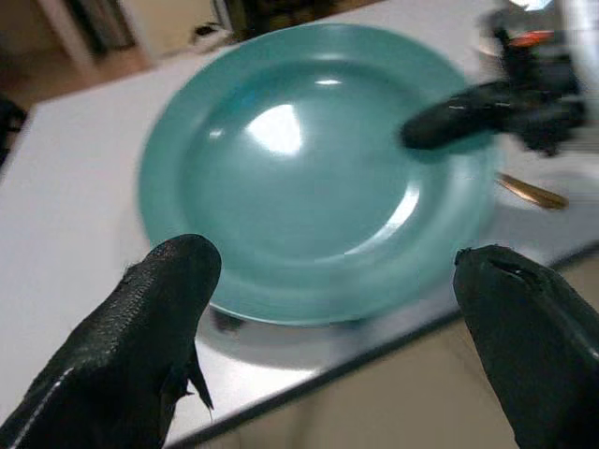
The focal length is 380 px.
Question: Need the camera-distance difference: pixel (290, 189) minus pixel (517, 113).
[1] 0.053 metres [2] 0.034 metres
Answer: [1]

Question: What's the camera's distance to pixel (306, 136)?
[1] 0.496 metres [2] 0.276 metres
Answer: [2]

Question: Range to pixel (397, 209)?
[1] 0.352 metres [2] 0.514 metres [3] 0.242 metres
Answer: [3]

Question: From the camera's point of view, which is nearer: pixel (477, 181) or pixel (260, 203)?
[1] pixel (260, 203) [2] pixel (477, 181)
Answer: [2]

